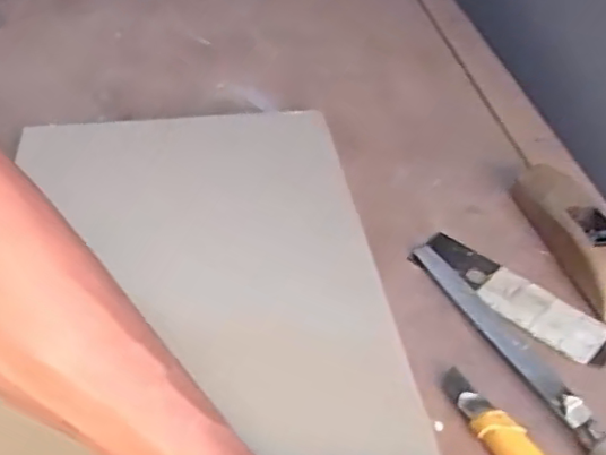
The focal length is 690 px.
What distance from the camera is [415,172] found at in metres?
0.726

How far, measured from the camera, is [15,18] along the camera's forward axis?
97.4cm

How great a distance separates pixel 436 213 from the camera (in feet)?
2.186

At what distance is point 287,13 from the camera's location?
1102 millimetres

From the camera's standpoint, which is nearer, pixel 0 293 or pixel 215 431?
pixel 0 293

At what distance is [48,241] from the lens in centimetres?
27.7

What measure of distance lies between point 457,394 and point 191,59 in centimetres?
67.4

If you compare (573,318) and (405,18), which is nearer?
(573,318)

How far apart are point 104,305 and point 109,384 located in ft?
0.111

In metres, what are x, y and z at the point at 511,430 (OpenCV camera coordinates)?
(0.139, 0.135, 0.459)

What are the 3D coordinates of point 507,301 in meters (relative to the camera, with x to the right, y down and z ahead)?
(0.171, 0.062, 0.578)

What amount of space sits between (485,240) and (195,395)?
0.394 m

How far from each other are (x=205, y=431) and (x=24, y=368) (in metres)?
0.088

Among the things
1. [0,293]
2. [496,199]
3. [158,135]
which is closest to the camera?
[0,293]

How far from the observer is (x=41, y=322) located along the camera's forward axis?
0.279 m

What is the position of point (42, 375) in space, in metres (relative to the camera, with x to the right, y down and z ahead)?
(-0.106, 0.060, 0.285)

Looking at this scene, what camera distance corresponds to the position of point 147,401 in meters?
0.307

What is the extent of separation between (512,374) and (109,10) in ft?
2.901

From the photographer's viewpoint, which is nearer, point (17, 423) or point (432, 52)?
point (17, 423)

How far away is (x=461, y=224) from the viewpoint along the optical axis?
66.9cm

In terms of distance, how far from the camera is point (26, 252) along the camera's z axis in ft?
0.890

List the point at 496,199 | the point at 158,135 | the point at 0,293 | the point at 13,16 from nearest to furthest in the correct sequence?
1. the point at 0,293
2. the point at 496,199
3. the point at 158,135
4. the point at 13,16

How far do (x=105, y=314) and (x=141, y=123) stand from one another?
49.4cm
